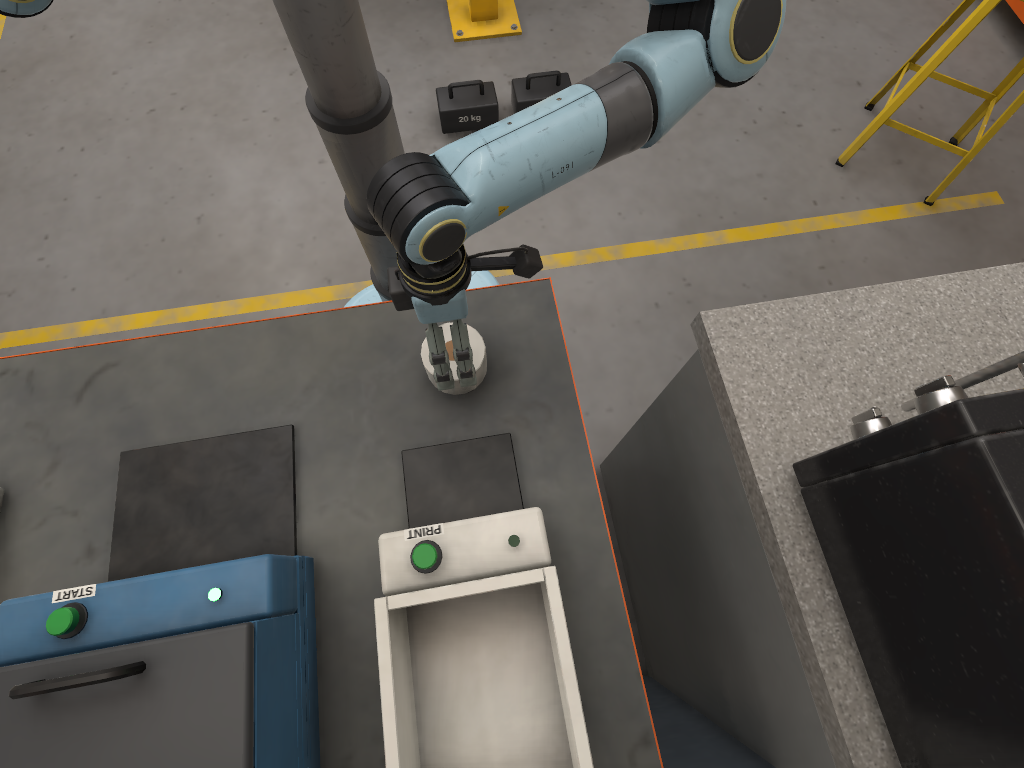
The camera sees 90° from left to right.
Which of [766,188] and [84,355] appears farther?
[766,188]

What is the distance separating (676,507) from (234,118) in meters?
2.229

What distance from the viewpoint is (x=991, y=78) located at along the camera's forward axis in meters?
2.160

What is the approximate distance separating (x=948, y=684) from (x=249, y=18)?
304.7cm

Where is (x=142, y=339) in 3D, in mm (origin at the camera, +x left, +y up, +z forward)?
(523, 63, 719)

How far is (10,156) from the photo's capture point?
197.7cm

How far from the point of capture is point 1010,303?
737 millimetres

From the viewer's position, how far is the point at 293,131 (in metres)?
2.031

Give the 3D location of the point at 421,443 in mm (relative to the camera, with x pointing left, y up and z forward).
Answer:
(119, -78, 669)

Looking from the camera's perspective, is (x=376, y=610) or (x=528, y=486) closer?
(x=376, y=610)

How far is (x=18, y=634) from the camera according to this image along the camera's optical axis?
479mm

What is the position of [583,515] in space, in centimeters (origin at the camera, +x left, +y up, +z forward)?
(-9.0, -16.5, 63.8)

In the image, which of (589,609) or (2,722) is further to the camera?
(589,609)

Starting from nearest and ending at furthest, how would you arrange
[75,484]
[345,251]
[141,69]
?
1. [75,484]
2. [345,251]
3. [141,69]

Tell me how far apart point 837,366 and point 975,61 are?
2.557 metres

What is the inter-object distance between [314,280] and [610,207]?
43.92 inches

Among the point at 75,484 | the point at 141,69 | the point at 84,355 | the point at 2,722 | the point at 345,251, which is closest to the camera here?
the point at 2,722

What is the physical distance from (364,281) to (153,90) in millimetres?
1327

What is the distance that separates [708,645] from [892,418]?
1.640 feet

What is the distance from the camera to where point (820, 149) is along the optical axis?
2017mm

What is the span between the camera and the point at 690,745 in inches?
33.45

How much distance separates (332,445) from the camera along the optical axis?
0.667m

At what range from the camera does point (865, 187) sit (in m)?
1.952
